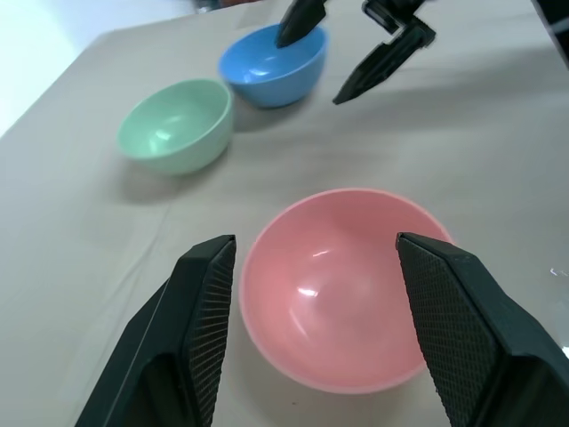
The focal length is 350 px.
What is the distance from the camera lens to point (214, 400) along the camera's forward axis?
75 mm

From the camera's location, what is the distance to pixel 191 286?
2.74 inches

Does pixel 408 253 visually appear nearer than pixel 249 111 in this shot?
Yes

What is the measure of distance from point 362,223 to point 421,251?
7.16 inches

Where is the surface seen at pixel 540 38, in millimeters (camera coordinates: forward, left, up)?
(375, -277, 193)

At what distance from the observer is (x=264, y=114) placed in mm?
421

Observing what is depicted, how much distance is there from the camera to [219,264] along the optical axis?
81 mm

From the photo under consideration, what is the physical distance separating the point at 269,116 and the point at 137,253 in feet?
0.693

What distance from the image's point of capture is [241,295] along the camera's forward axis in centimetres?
22.8

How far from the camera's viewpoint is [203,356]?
6.6cm

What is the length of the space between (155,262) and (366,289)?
0.197m

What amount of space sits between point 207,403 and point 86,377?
0.886 feet

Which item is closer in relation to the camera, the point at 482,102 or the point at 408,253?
the point at 408,253

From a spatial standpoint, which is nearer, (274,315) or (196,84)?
(274,315)

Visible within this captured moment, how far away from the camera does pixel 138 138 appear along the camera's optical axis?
1.288ft

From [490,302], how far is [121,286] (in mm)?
326

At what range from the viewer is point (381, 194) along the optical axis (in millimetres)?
239

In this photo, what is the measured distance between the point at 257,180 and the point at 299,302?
143 millimetres

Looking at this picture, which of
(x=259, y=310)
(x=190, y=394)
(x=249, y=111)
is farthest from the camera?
(x=249, y=111)

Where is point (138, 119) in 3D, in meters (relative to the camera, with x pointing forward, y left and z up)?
(0.398, 0.167, 0.110)

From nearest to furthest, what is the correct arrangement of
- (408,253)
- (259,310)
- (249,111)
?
(408,253)
(259,310)
(249,111)

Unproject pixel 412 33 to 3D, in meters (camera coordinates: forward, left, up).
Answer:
(0.265, -0.098, 0.139)

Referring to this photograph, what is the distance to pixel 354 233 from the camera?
27.3 centimetres
